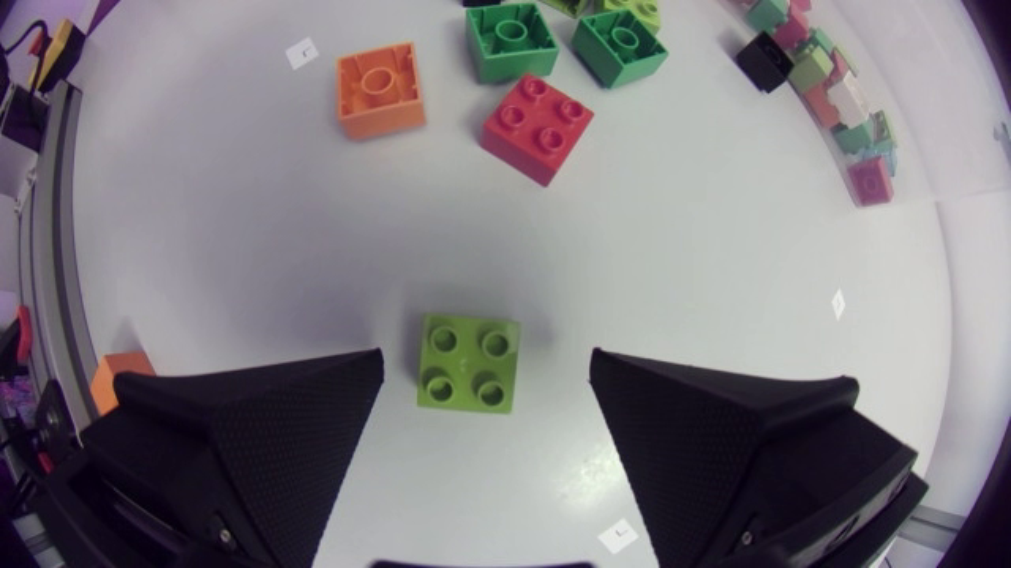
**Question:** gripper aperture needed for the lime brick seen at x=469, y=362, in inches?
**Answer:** 1.2 inches

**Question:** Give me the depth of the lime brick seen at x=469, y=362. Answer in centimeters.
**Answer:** 11.3 centimeters

